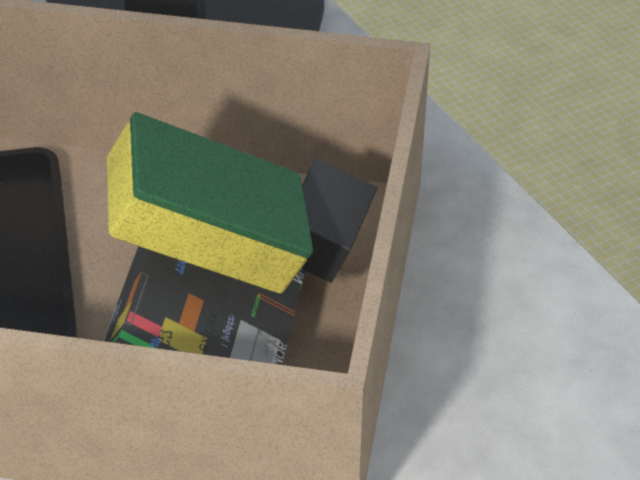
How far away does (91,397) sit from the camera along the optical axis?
818 millimetres

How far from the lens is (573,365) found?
950 mm

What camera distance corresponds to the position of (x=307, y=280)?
3.273 ft

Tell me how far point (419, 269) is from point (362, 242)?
0.044 m

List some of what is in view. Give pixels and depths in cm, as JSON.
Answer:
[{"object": "sponge", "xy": [207, 204], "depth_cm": 84.2}]

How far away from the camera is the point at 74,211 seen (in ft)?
3.425

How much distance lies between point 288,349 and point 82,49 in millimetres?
255

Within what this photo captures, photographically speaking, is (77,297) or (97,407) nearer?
(97,407)

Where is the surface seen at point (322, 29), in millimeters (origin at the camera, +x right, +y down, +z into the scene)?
(2, -166, 1204)

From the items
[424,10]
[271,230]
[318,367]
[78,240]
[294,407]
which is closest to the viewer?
[294,407]

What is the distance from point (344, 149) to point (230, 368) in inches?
11.92

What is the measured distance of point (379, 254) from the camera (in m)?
0.848

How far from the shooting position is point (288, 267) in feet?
2.848

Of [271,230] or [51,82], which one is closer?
[271,230]

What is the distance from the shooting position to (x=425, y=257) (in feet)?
3.341

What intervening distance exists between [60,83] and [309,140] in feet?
0.580

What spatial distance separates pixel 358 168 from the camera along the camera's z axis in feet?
3.486

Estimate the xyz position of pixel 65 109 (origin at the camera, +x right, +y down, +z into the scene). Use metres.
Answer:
(-0.179, -0.092, 1.071)
